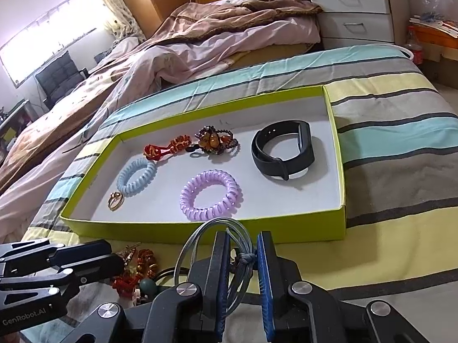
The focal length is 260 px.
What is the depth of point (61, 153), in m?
0.62
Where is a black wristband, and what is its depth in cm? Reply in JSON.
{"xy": [271, 165], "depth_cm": 20.0}
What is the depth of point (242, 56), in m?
0.92
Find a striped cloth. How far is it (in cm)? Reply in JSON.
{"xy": [432, 242], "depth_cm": 12.3}
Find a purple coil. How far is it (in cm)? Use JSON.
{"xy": [211, 177], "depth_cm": 22.8}
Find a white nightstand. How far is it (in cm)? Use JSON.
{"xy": [366, 8], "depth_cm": 82.6}
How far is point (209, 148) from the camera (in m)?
0.25
